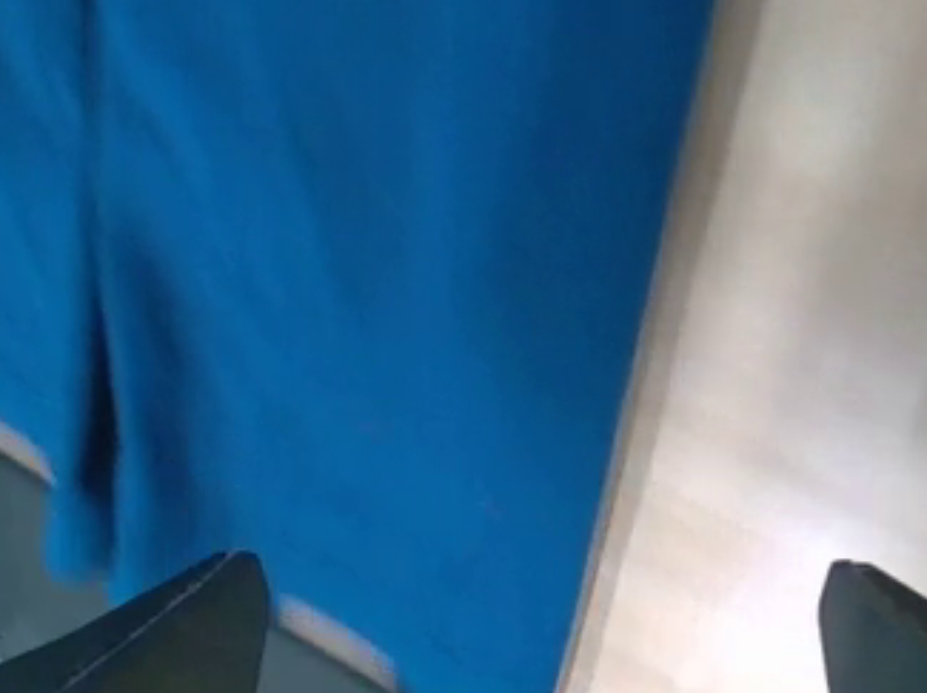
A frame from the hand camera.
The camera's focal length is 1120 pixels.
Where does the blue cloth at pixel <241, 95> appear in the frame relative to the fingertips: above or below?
Above.
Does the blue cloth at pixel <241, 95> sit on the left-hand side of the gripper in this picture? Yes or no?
Yes.
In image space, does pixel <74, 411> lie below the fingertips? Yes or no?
No.
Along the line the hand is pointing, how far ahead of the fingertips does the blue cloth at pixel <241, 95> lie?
8.6 centimeters.
